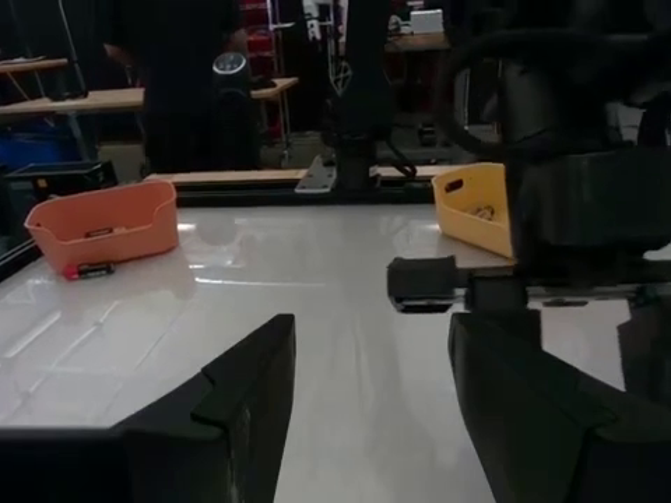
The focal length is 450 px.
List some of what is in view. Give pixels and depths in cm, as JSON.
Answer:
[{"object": "battery", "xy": [94, 268], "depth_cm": 47.1}]

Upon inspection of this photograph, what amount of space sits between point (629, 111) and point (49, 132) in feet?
11.805

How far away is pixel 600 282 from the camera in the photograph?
21.3 cm

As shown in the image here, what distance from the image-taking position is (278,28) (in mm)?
3295

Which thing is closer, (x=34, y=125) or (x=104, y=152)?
(x=34, y=125)

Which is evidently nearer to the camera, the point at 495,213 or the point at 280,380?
the point at 280,380

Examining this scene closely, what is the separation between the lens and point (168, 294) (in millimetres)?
431

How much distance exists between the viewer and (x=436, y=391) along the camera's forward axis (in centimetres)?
29.5

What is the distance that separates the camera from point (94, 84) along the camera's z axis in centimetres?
359.6

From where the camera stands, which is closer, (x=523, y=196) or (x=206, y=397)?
(x=206, y=397)

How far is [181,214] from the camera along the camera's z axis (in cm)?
62.4

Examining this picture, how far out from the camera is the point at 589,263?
214 mm

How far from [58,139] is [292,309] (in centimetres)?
323.1

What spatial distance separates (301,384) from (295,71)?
349.2 centimetres

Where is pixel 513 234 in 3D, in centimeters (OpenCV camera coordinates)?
(8.8, -0.9, 22.6)

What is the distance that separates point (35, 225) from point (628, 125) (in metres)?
0.519

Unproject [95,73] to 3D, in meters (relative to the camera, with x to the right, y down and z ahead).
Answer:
(-1.919, -1.424, 3.569)

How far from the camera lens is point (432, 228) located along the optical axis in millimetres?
525
